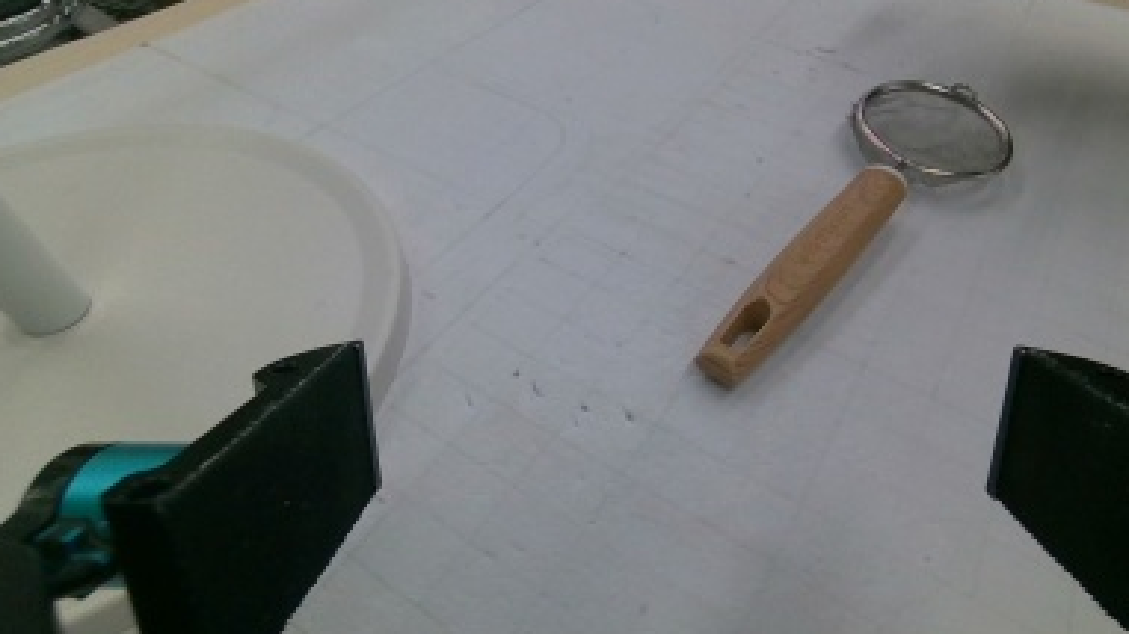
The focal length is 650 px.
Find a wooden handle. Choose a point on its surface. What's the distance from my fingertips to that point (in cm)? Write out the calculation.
Where the fingertips would meet: pixel (674, 377), depth: about 11.4 cm
Wooden handle: pixel (804, 271), depth: about 21.9 cm
Forward = object depth - fingertip depth = 21.9 - 11.4 = 10.5 cm
Right of the fingertips: about 5.3 cm
Down from the fingertips: about -2.9 cm
Distance = sqrt(forward^2 + right^2 + down^2) = sqrt(10.5^2 + 5.3^2 + (-2.9)^2) = 12.1 cm
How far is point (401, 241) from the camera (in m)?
0.244
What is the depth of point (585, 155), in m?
0.285
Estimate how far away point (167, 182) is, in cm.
24.3
